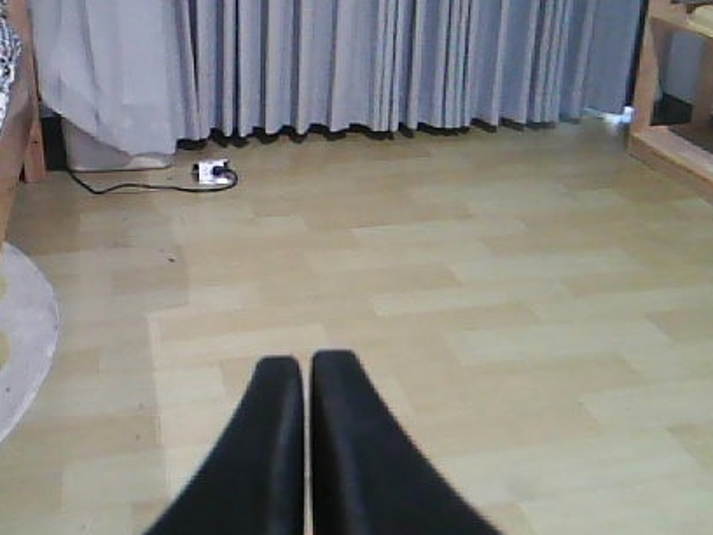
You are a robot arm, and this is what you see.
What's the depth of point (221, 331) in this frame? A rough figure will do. 1.9 m.
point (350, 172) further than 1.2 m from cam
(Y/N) Y.
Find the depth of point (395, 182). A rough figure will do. 2.7 m.
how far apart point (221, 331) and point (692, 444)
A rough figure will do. 0.9 m.
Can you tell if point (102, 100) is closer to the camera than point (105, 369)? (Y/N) N.
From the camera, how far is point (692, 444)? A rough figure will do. 1.6 m.
